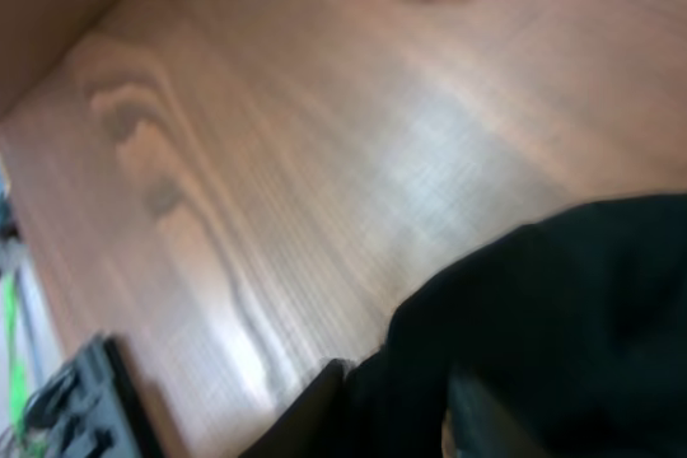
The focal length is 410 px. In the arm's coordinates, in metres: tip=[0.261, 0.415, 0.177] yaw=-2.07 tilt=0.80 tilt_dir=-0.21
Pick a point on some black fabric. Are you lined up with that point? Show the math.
Black fabric: at (622, 316)
Spot straight below the gripper: (478, 373)
Error right in the image ≈ 0.086 m
Error up in the image ≈ 0.031 m
Image right, in the arm's axes = (cos(yaw), sin(yaw)) = (cos(-2.07), sin(-2.07)) = (-0.479, -0.878)
Image up, in the arm's axes = (-sin(yaw), cos(yaw)) = (0.878, -0.479)
Move = error right × image right + error up × image up = 0.086 × (-0.479, -0.878) + 0.031 × (0.878, -0.479) = (-0.014, -0.090) m
Goal = tip + move = (0.261, 0.415) + (-0.014, -0.090) = (0.247, 0.325) m
Length of the move = √((-0.014)² + (-0.090)²) = 0.091 m
Lined up (within 0.02 m)? 0.091 ≥ 0.02, so no
